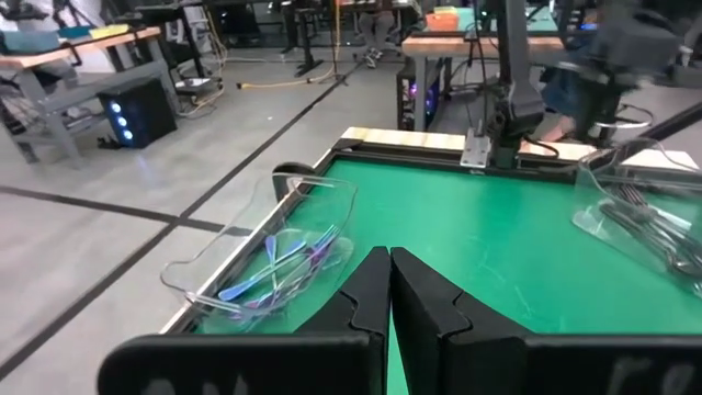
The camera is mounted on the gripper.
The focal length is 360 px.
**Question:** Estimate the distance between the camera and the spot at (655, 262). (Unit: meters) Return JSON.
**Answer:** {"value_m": 0.49}

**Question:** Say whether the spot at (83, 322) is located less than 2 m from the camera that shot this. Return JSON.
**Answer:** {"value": true}

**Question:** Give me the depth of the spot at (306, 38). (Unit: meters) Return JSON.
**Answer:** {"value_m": 4.47}

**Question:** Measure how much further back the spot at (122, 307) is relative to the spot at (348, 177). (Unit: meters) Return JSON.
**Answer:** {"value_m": 0.82}

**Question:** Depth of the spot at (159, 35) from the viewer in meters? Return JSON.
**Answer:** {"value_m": 3.27}

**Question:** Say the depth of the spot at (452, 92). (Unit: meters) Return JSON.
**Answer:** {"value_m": 2.87}

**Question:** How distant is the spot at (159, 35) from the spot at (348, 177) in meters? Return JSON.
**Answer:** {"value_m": 3.42}

